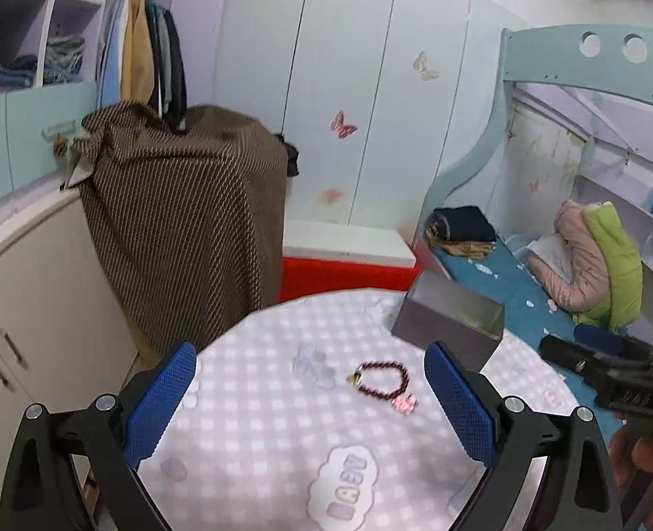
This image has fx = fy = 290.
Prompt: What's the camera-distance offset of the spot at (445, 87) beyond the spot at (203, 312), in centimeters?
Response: about 41.0 cm

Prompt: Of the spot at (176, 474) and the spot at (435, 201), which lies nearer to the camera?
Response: the spot at (176, 474)

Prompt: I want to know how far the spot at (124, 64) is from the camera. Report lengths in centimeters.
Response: about 56.8 cm

